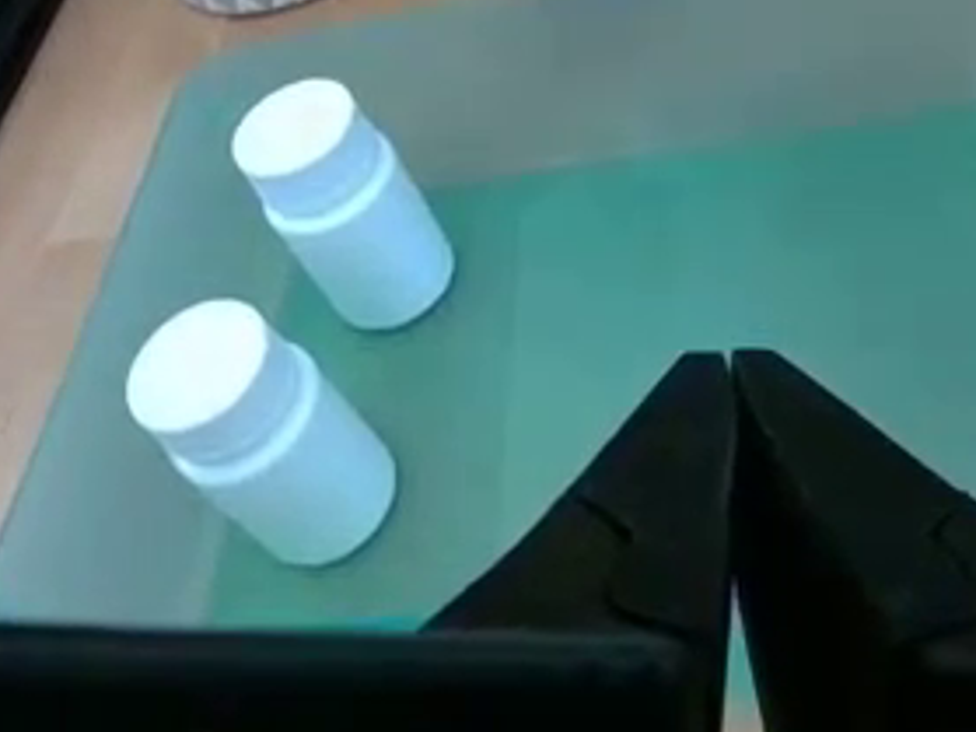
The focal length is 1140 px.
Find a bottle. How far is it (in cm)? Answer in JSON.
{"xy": [271, 443], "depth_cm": 26.0}
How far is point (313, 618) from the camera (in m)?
0.286
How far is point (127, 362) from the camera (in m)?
0.289
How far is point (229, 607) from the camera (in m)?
0.294
